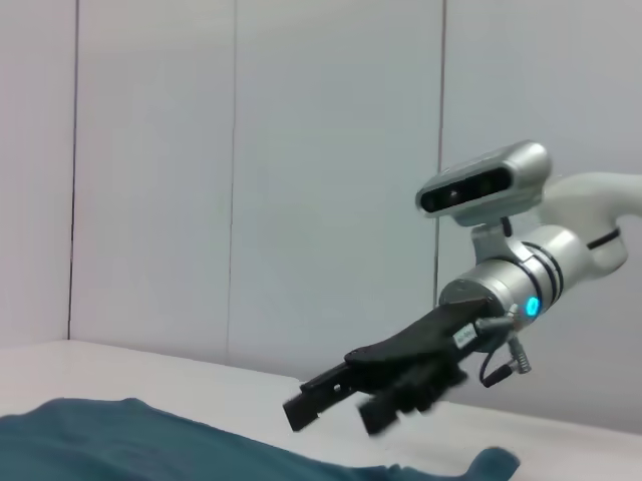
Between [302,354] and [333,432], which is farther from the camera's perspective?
[302,354]

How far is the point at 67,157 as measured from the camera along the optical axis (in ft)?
4.111

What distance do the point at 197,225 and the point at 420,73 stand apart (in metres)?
0.484

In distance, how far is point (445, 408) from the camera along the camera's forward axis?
0.835 metres

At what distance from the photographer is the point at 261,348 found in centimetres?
106.9

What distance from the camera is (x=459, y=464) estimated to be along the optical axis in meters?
0.616

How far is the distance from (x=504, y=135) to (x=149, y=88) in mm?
679

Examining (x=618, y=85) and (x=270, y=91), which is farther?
(x=270, y=91)

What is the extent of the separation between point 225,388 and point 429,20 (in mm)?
642

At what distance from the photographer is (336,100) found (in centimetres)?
101.7

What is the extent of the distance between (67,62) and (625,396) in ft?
3.788

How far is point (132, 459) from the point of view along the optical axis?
559 mm

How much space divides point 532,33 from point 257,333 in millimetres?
644

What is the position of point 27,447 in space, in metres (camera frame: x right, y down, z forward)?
(-0.282, 0.199, 0.606)

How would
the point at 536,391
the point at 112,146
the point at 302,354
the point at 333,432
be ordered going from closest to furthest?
1. the point at 333,432
2. the point at 536,391
3. the point at 302,354
4. the point at 112,146

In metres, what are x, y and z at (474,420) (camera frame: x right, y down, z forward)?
(0.204, 0.223, 0.782)

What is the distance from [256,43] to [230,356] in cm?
56.1

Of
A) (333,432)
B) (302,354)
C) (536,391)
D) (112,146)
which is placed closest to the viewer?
(333,432)

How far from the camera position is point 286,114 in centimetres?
105.9

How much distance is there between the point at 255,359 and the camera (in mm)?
1074

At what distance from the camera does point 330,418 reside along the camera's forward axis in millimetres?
766

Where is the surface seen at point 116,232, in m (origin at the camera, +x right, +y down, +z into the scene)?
(-0.393, -0.024, 1.220)

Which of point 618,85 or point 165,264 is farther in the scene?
point 165,264
